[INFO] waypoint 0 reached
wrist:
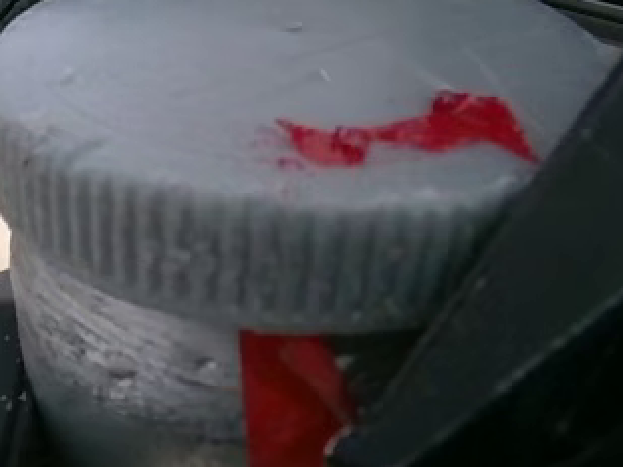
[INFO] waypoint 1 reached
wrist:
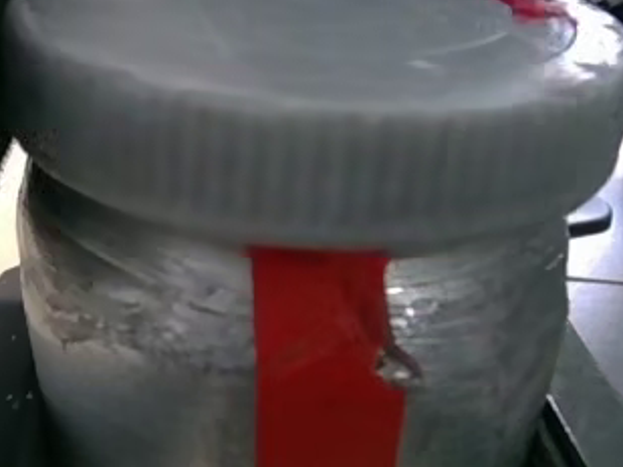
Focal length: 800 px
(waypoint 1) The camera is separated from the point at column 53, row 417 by 64 mm.
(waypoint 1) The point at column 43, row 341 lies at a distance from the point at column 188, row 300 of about 15 mm.
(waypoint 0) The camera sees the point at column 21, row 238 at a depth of 59 mm.
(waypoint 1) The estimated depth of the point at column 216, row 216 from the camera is 53 mm.
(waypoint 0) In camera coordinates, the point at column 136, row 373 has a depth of 57 mm.
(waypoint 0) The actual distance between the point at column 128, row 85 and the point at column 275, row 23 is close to 15 mm.
